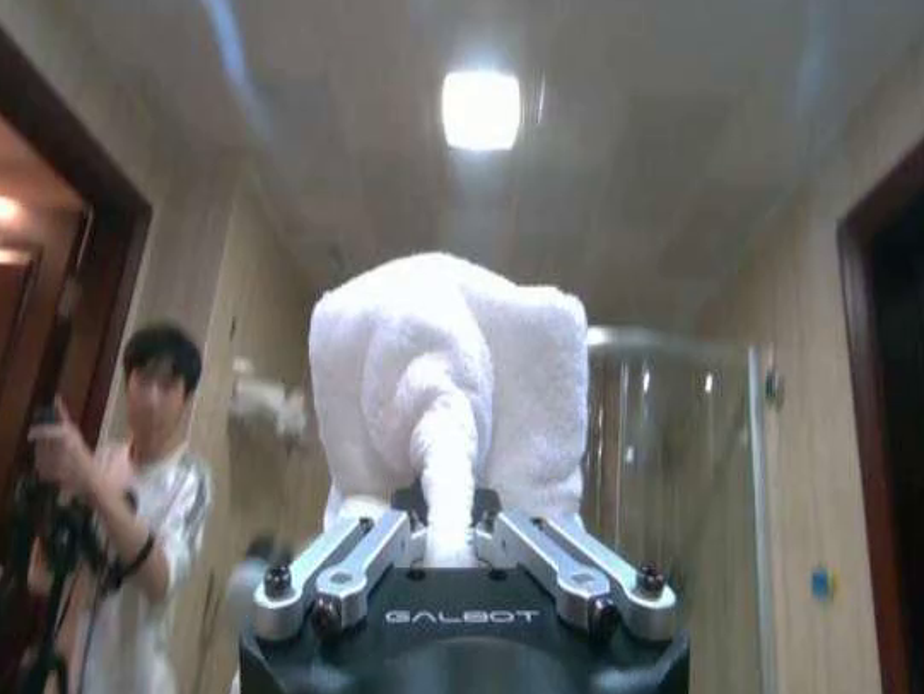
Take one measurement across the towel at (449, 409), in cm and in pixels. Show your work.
Physical size ≈ 10.8 cm
Edges: (315, 409), (586, 409)
Apparent size = 586 - 315 = 271 px
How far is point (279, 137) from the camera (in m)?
1.916
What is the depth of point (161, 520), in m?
1.358
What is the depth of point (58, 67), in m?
1.522
